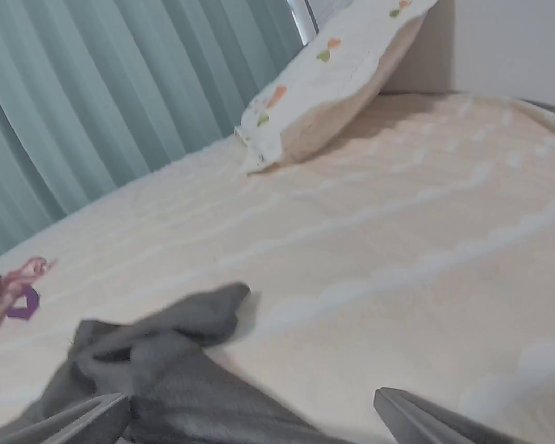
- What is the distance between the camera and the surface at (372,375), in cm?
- It's 9.4 centimetres away.
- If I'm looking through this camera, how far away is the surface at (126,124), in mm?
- The depth is 1201 millimetres.
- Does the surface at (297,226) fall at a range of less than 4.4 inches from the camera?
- no
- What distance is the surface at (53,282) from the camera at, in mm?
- That's 314 millimetres.
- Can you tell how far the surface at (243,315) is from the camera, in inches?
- The camera is 5.7 inches from the surface at (243,315).
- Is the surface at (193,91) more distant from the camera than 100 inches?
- no
